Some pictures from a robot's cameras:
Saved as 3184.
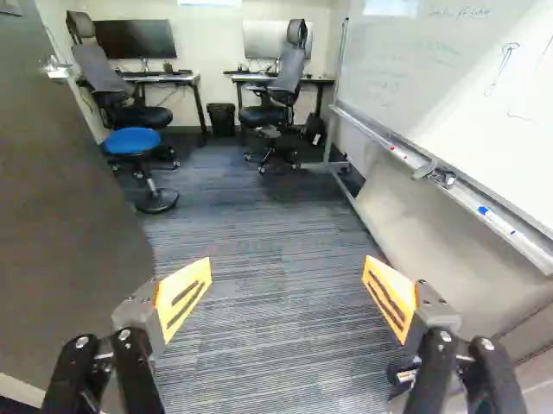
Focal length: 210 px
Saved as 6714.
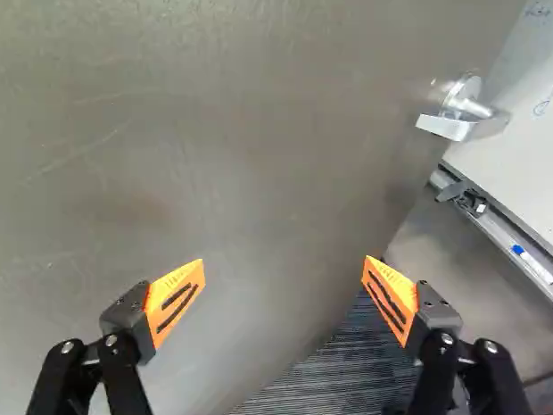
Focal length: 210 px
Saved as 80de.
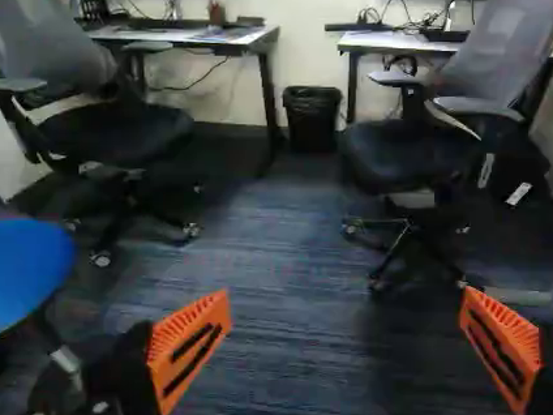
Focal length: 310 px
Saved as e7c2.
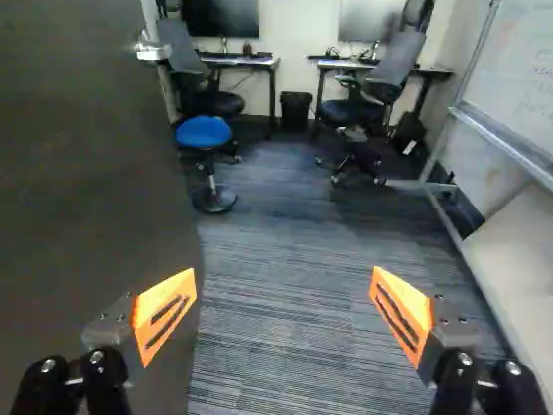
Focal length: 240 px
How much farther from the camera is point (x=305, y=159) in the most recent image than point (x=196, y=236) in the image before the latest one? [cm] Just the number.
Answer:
75.8
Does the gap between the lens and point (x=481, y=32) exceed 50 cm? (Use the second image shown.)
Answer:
No.
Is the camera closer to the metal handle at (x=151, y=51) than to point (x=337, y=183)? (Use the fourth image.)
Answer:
Yes.
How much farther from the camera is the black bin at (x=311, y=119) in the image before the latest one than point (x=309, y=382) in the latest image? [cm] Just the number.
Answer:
125.2
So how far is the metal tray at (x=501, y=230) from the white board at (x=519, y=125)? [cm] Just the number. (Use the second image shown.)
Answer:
30.4
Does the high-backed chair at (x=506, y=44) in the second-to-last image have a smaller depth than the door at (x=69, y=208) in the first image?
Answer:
No.
